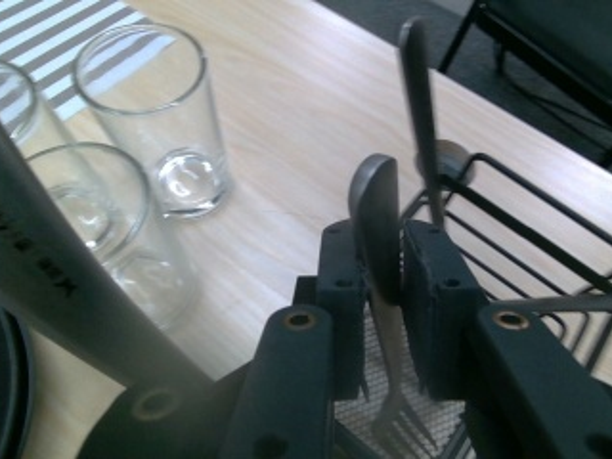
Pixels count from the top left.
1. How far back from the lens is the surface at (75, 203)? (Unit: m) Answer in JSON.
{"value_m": 0.210}
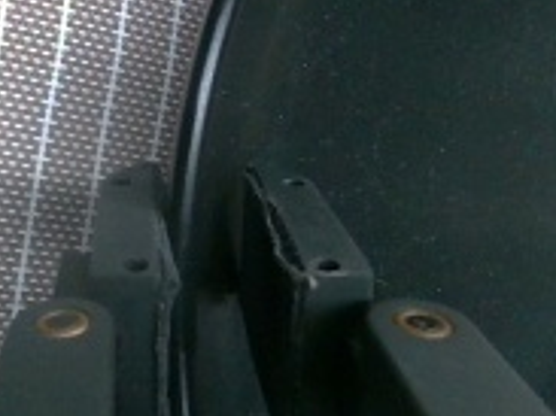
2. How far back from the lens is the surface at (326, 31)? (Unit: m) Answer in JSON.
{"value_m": 0.128}
